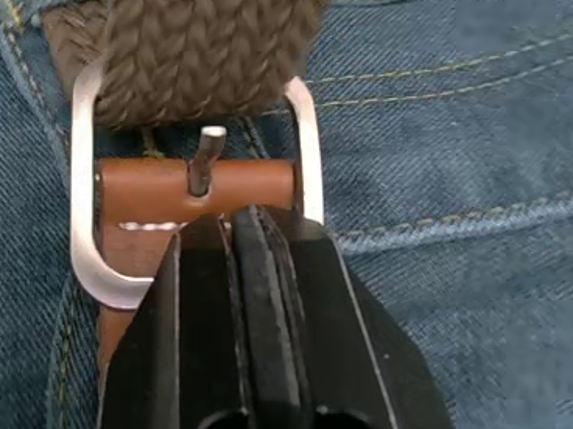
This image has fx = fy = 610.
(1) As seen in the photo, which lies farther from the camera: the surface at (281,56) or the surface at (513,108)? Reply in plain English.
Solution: In terms of distance to the camera, between the surface at (281,56) and the surface at (513,108) the larger belongs to the surface at (513,108).
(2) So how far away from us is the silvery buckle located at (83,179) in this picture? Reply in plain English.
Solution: The range from the camera to the silvery buckle located at (83,179) is 9.2 cm.
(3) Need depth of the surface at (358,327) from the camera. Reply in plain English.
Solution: The distance from the camera to the surface at (358,327) is 6.6 cm.
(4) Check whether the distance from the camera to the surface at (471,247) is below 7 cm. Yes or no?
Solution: no
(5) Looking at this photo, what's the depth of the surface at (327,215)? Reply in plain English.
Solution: The surface at (327,215) lies at roughly 10.7 cm from the camera.
